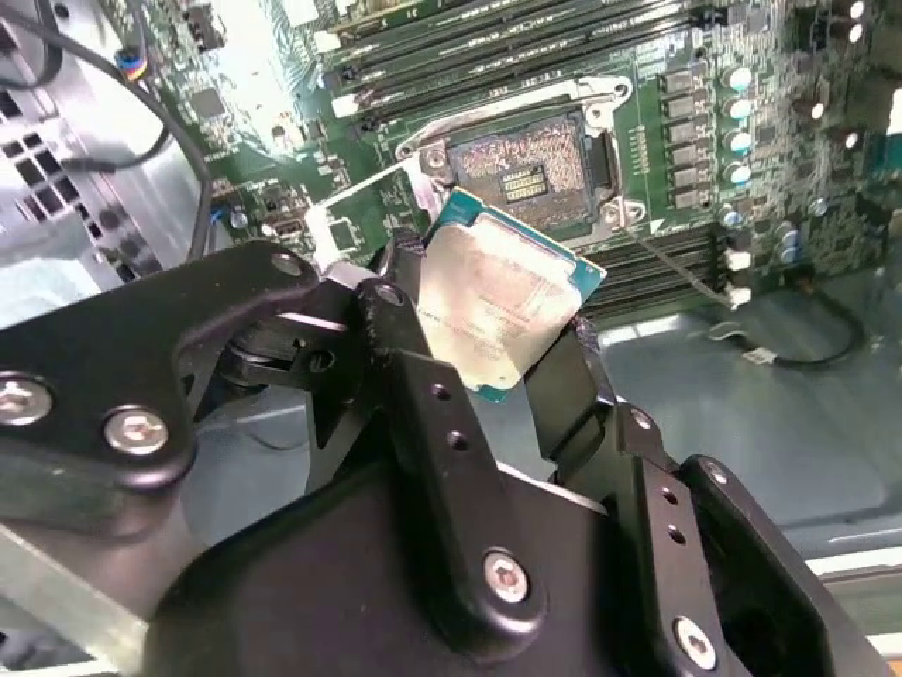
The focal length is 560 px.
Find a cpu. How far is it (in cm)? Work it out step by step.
Location: (498, 305)
Edges: (424, 237), (553, 342)
Apparent span = sqrt((553 - 424)^2 + (342 - 237)^2) = 166 px
Real span: about 4.4 cm
Distance = focal length * real span / apparent span = 560 * 4.4 / 166 = 14.8 cm
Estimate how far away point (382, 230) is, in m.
0.269
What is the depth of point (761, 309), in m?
0.279
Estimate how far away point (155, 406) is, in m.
0.063
